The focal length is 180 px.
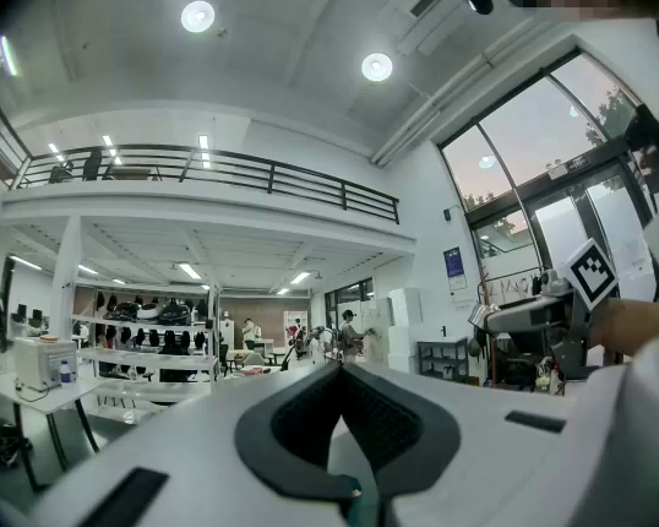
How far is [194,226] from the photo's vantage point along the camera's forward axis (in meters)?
2.006

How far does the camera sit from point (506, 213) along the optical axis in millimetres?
2115

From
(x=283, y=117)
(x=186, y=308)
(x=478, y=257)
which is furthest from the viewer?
(x=283, y=117)

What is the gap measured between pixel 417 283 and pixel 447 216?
136.9 cm

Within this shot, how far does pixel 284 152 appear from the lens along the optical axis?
316.2cm

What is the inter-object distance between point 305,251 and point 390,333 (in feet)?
7.212

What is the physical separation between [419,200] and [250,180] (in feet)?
10.219

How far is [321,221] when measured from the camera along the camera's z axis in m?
2.670

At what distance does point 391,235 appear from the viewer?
3231 mm

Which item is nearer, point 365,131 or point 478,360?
point 478,360

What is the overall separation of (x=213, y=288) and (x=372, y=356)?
129.23 inches

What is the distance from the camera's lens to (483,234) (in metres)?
2.480

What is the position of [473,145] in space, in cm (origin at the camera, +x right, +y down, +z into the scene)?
(261.4, -223.9, 255.1)

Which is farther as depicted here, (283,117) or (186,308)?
(283,117)

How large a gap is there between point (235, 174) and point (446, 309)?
3.926m

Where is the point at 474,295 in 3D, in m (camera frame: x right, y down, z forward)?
(2.162, 0.465, 2.278)

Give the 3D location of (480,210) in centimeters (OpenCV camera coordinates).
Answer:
(246.8, -91.4, 245.6)

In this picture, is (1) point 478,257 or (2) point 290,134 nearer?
(1) point 478,257

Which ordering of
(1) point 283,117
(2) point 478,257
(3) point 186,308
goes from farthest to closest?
(1) point 283,117, (2) point 478,257, (3) point 186,308

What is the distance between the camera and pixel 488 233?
7.897 feet

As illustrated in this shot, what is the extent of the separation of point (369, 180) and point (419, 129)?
1532 mm

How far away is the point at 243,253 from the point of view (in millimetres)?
3650

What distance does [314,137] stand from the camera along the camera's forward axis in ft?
11.800
